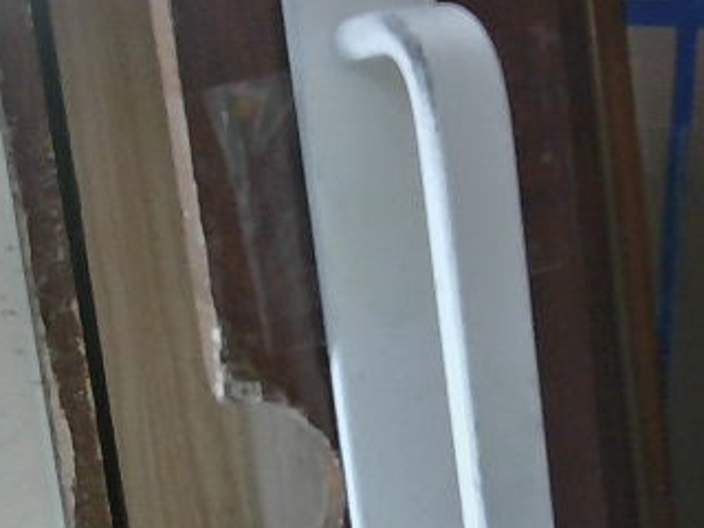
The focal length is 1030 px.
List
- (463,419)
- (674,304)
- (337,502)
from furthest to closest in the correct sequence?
(674,304) → (337,502) → (463,419)

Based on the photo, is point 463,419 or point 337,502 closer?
point 463,419

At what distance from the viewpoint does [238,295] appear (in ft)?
0.59

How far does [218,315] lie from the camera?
0.18 metres

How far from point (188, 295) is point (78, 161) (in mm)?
49

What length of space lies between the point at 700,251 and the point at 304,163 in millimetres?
199

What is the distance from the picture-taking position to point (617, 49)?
35.1 centimetres

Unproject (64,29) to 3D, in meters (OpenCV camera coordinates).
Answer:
(-0.081, -0.066, 0.290)

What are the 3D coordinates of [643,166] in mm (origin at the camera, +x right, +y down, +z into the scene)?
(100, -34, 355)

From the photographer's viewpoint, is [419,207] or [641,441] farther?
[641,441]

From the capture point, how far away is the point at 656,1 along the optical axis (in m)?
0.34

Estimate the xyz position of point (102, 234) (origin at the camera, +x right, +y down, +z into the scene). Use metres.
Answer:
(-0.071, -0.008, 0.294)

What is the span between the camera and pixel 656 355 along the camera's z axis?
1.179 feet

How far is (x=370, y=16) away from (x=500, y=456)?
0.07 metres

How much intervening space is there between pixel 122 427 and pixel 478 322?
166 mm

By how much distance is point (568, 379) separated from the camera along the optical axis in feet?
0.65

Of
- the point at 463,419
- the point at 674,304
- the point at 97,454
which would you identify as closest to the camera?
the point at 463,419

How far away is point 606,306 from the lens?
0.35 m

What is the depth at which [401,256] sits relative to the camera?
0.18 m

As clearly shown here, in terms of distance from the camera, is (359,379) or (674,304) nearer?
(359,379)

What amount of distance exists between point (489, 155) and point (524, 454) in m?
0.05

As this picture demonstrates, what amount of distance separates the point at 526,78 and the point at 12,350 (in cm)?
17.4

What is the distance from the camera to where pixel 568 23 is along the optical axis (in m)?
0.35
